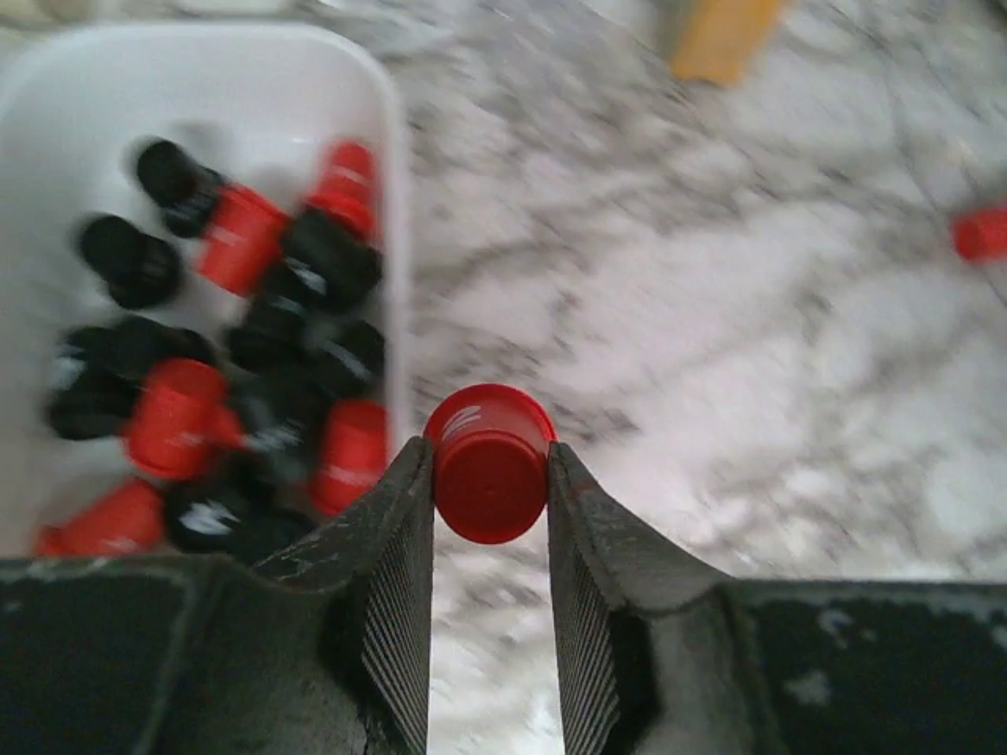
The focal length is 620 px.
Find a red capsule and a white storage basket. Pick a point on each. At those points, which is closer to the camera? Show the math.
Red capsule: pixel (490, 472), depth ≈ 12.7 cm
White storage basket: pixel (235, 62), depth ≈ 26.5 cm
Depths: 12.7 < 26.5
Answer: red capsule
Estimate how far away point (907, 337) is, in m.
0.31
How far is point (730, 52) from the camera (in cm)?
30.9
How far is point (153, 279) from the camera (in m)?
0.27
